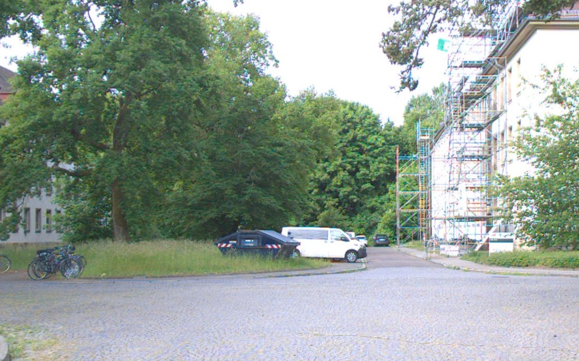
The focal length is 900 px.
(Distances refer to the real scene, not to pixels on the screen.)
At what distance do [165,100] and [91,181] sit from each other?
29.9ft

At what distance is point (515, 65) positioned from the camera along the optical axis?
2064 inches

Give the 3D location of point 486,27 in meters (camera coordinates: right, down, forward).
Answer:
(3.18, -2.38, 14.54)

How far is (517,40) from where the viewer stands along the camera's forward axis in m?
50.6

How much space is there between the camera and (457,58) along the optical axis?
60.5 metres

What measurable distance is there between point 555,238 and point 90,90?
86.6 ft

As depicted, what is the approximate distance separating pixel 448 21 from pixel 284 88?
64.3m

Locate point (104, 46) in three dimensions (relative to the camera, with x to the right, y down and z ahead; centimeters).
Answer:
(-1078, -750, 5489)

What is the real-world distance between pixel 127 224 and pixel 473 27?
146 feet

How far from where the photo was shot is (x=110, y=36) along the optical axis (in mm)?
54001

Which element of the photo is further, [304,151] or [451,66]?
[304,151]

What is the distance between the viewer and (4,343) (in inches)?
520

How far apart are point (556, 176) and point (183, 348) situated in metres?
30.2

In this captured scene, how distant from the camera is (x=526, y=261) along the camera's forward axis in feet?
128

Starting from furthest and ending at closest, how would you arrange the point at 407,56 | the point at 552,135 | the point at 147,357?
the point at 552,135 > the point at 407,56 > the point at 147,357

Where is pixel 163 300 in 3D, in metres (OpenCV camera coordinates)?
(-3.03, 2.75, 22.07)

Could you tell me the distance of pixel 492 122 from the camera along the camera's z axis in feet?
202

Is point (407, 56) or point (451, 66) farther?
point (451, 66)

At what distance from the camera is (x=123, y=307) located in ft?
65.8

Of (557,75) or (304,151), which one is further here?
(304,151)

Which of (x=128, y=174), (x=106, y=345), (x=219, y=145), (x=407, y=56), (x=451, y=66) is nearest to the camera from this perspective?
(x=106, y=345)

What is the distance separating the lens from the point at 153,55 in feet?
181

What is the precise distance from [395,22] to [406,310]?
534cm
